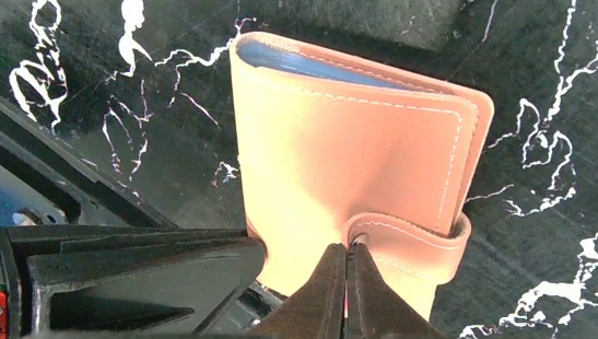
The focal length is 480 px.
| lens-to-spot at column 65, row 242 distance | 6.4 inches |
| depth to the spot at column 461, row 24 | 4.6 inches |
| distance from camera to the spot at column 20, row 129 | 9.8 inches |
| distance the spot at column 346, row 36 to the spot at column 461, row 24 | 1.3 inches |
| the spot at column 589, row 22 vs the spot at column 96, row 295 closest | The spot at column 589, row 22 |
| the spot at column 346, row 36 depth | 5.3 inches |
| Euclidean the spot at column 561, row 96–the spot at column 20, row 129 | 9.6 inches |
